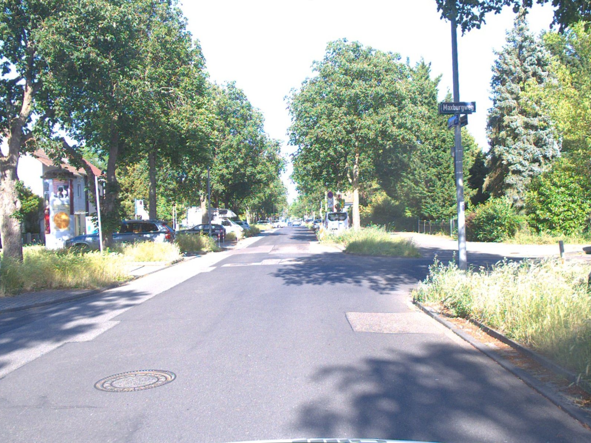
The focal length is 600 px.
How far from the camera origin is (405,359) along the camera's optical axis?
6660mm

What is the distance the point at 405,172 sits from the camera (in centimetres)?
4468

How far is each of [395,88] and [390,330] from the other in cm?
2584

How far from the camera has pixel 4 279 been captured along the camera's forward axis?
13.4m

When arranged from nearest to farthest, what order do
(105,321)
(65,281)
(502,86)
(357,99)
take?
(105,321) → (65,281) → (357,99) → (502,86)

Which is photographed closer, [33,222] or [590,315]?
[590,315]

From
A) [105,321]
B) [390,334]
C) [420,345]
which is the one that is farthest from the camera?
[105,321]

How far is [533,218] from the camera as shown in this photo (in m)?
26.5

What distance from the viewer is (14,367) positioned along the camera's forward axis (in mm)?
6821

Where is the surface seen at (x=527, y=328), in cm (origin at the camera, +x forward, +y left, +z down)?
(695, -272, 120)

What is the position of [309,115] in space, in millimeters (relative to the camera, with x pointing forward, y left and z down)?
(33515, -813, -5703)

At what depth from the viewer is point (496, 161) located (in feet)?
156

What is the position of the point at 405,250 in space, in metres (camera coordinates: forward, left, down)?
(23.96, -4.44, 1.10)

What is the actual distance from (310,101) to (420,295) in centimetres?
2510

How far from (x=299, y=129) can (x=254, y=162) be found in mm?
17979

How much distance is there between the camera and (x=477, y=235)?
30213mm

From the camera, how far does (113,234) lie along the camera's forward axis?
2496 centimetres

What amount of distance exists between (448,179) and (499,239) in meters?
15.4

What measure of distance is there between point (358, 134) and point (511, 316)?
26.6m

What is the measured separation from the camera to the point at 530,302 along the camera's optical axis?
718 cm

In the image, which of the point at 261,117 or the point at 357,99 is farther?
the point at 261,117

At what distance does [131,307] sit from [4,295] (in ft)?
12.7

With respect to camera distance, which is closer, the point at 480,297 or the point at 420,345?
the point at 420,345
